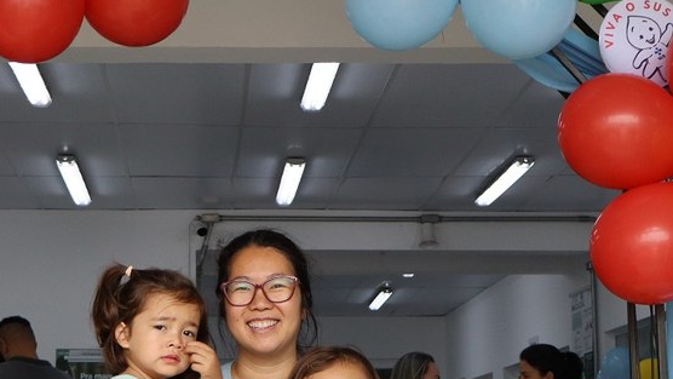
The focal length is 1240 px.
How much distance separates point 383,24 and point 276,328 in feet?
2.20

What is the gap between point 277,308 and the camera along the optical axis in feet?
7.87

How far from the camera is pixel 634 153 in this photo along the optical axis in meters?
2.49

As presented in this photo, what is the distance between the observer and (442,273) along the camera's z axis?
9.80m

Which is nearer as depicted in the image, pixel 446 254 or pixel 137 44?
pixel 137 44

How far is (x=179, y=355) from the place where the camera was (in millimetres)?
2448

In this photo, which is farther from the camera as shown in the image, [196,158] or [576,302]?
[576,302]

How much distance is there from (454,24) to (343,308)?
1127 cm

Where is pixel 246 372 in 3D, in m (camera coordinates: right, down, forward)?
(-0.18, 0.36, 2.45)

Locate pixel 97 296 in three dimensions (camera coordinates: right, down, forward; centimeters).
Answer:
(-50, 22, 258)

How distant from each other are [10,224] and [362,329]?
8.32m

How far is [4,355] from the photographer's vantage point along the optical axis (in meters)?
5.31

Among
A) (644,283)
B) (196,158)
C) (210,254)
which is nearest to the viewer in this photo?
(644,283)

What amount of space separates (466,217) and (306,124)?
277 cm

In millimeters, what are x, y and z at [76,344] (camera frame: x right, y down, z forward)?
(-1916, 1144, 9015)

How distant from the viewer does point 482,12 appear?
257 centimetres

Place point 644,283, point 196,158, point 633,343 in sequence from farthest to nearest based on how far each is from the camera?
point 196,158
point 633,343
point 644,283

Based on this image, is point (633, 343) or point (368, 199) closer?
point (633, 343)

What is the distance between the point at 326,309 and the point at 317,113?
912 centimetres

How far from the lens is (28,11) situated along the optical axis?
8.27 feet

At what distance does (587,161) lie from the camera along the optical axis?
2.54 m

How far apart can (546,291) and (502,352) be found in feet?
6.00

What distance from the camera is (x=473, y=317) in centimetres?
1461
